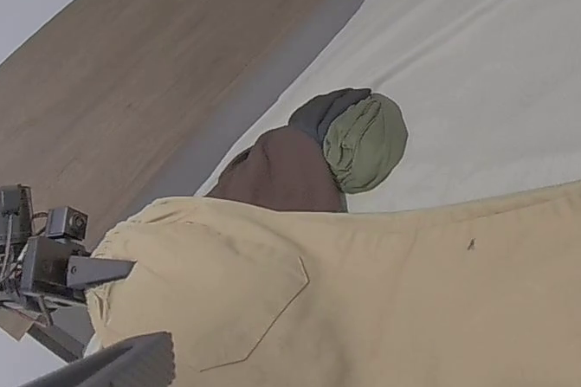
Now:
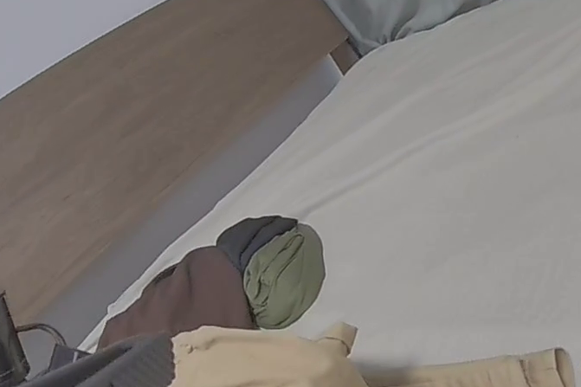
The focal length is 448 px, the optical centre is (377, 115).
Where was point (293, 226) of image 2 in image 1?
[367, 95]
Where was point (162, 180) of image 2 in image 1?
[222, 80]
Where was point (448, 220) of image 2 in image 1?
[535, 63]
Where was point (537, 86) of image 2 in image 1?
out of view
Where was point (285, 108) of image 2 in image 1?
[336, 1]
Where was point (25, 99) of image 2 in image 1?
[76, 14]
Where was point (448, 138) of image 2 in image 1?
out of view
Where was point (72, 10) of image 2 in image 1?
out of view
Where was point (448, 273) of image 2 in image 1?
[544, 108]
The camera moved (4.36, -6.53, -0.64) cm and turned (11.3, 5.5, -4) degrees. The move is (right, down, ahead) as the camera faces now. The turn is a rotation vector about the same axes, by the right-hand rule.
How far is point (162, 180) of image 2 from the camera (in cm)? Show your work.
Match in image 1: (222, 80)
Lens distortion: too large to triangulate
Depth ~ 97.9 cm
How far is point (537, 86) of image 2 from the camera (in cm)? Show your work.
Match in image 1: out of view, so can't triangulate
Depth ~ 61.0 cm
